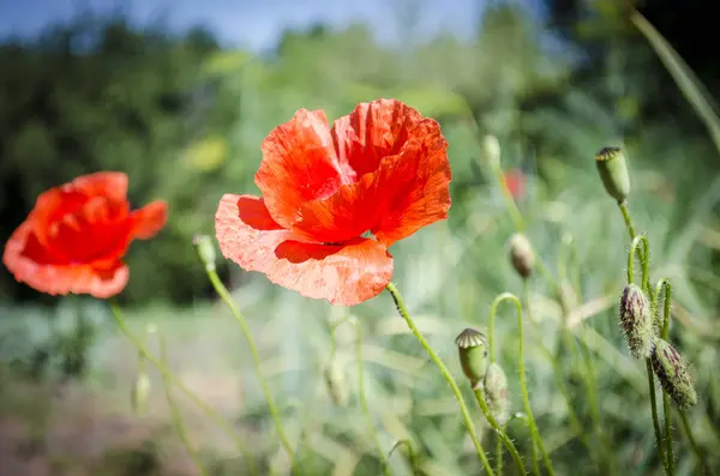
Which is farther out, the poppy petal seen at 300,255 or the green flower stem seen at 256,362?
green flower stem
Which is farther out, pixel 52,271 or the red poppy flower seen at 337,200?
pixel 52,271
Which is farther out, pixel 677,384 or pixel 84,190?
pixel 84,190
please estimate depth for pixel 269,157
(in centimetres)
28.3
